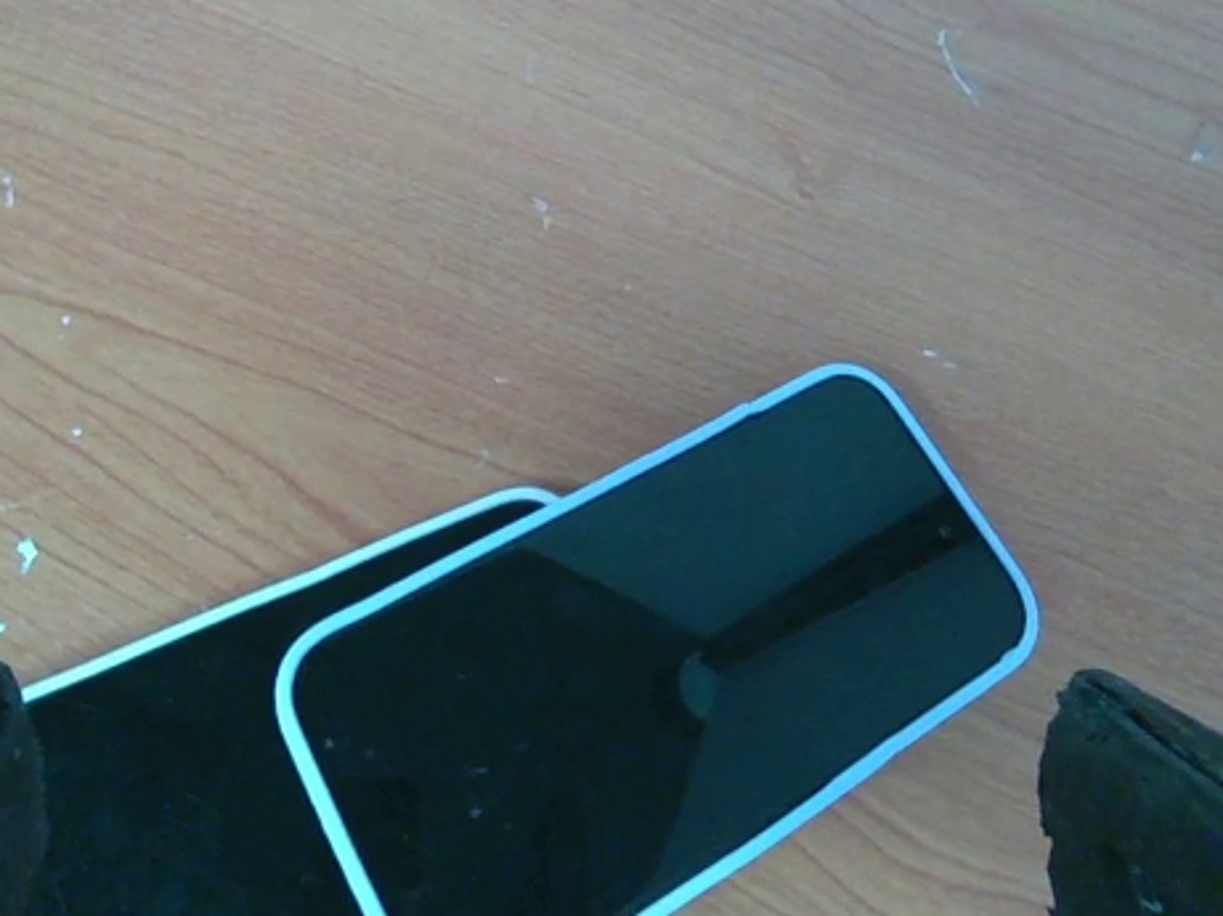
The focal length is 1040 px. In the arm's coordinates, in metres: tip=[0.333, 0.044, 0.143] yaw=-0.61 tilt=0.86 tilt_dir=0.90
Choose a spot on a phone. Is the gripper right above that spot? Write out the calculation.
Phone: pixel (579, 718)
Spot straight below the gripper: (505, 736)
Offset right in the image: about 0.014 m
Offset up in the image: about 0.003 m
Image right, in the arm's axes = (cos(yaw), sin(yaw)) = (cos(-0.61), sin(-0.61)) = (0.820, -0.573)
Image up, in the arm's axes = (-sin(yaw), cos(yaw)) = (0.573, 0.820)
Move = offset right * image right + offset up * image up = 0.014 * (0.820, -0.573) + 0.003 * (0.573, 0.820) = (0.013, -0.006) m
Goal = tip + move = (0.333, 0.044) + (0.013, -0.006) = (0.346, 0.038) m
Length of the move = sqrt(0.013^2 + (-0.006)^2) = 0.014 m
Lined up (within 0.02 m)? 0.014 < 0.02, so yes
